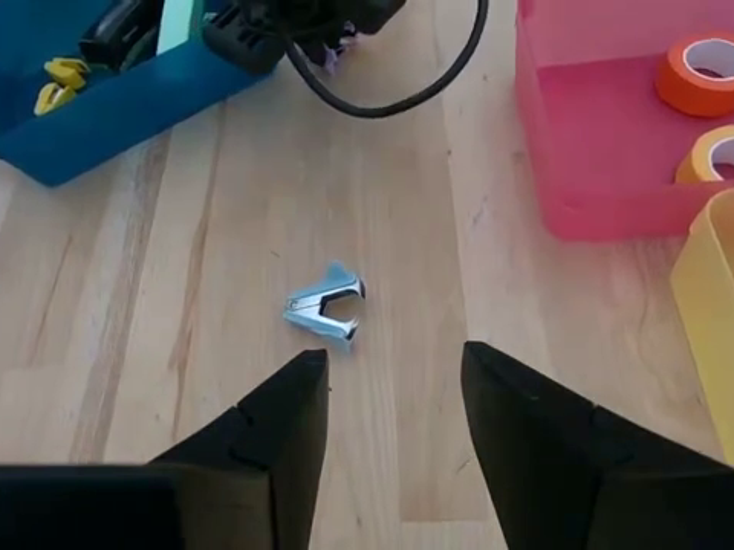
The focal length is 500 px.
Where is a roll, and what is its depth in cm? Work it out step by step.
Position in the image: (716, 63)
Edges: (691, 113), (731, 34)
Size in the image = √((731 − 691)² + (113 − 34)²) = 89 px
Physical size ≈ 6.4 cm
Distance from the camera = focal length × physical size ÷ size in the image = 500 × 6.4 ÷ 89 = 36.0 cm
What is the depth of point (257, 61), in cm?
35.1
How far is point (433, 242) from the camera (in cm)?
34.9
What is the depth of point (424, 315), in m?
0.325
